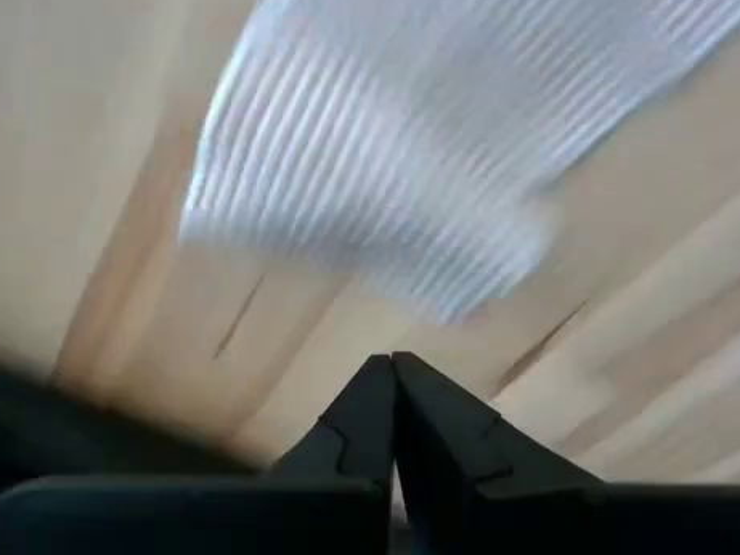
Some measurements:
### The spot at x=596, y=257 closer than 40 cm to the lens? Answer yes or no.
Yes.

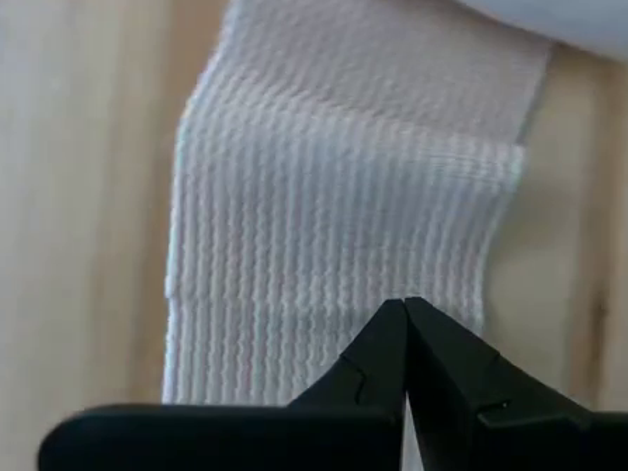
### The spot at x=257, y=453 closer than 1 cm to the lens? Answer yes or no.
No.

